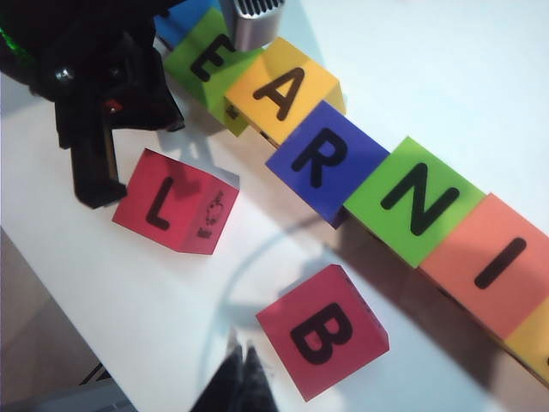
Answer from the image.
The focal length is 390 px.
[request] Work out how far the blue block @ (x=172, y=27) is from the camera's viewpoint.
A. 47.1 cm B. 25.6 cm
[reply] B
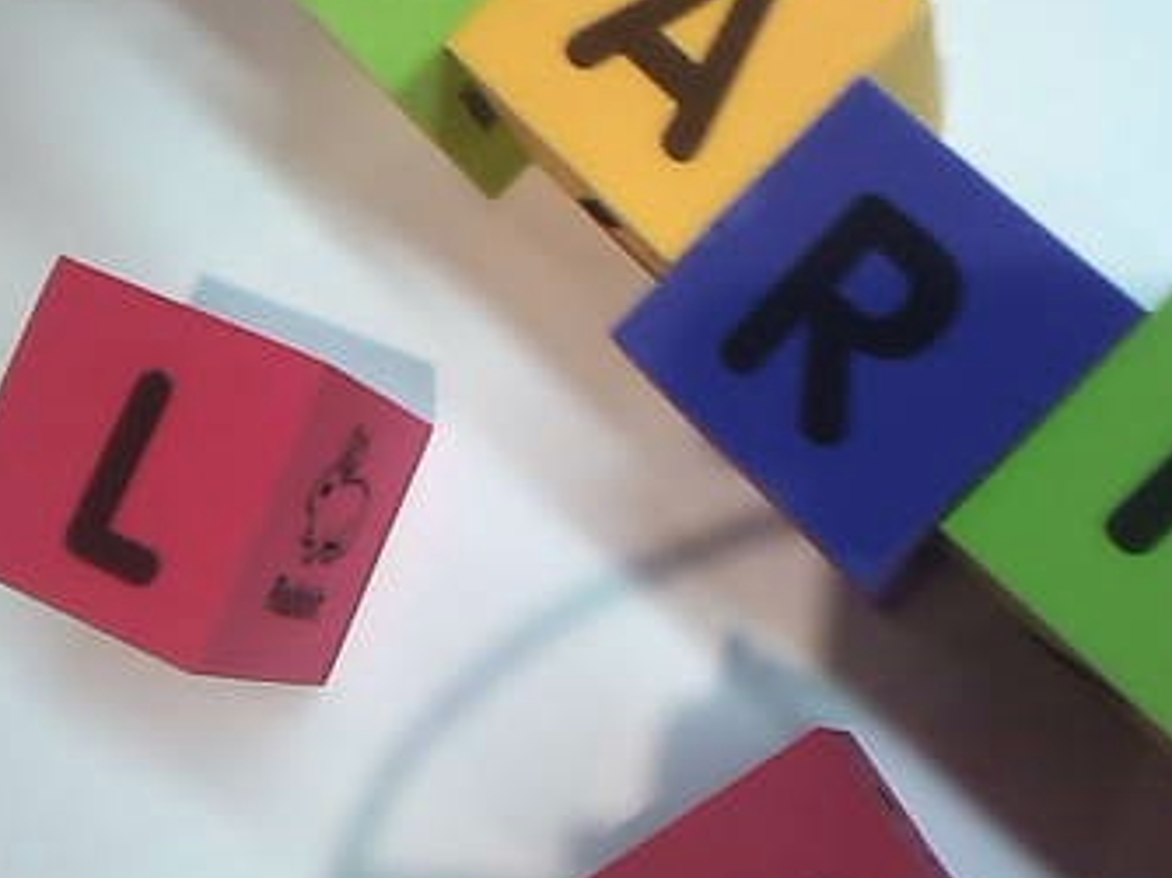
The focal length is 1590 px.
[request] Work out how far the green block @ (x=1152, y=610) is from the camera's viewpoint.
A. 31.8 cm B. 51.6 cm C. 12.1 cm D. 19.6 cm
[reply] D
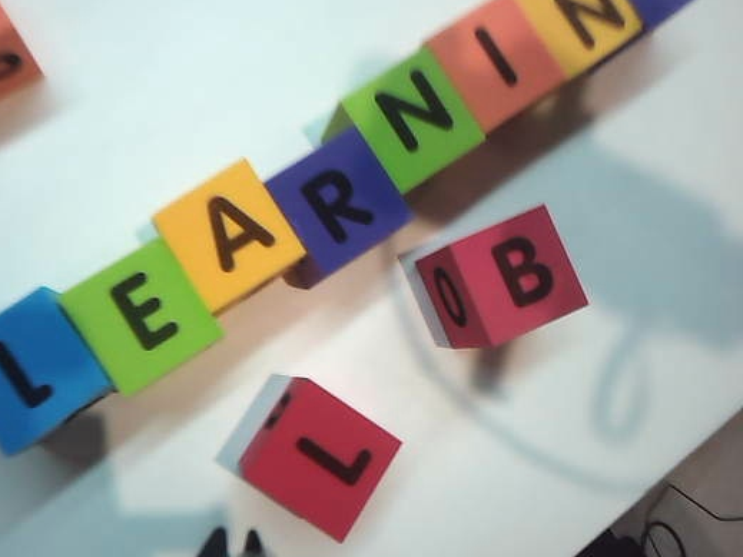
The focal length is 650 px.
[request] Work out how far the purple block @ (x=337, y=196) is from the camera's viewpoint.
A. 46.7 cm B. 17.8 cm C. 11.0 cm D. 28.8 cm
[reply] D
